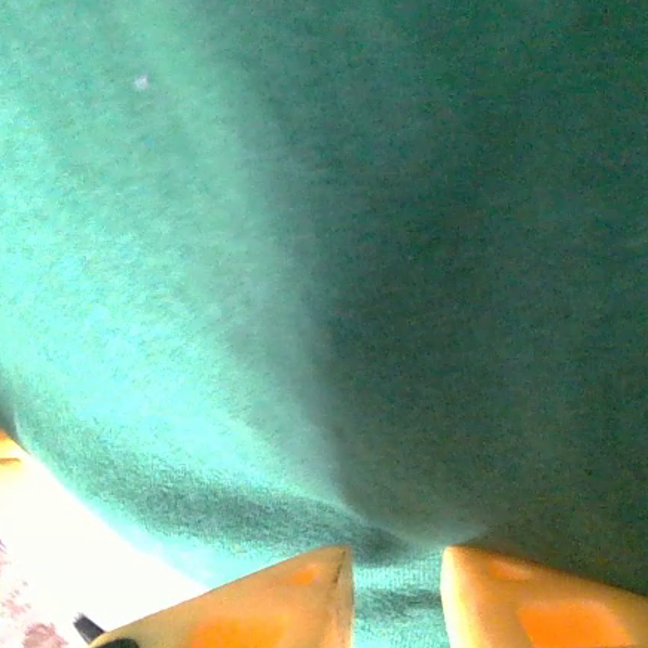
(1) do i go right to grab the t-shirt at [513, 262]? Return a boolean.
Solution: True
